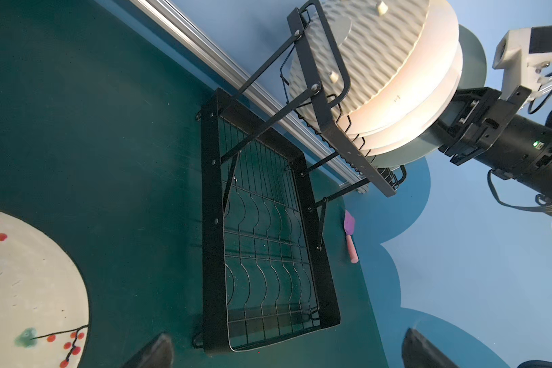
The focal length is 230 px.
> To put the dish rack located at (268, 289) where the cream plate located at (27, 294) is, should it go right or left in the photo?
left
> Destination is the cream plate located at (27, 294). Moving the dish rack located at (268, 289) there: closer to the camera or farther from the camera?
closer
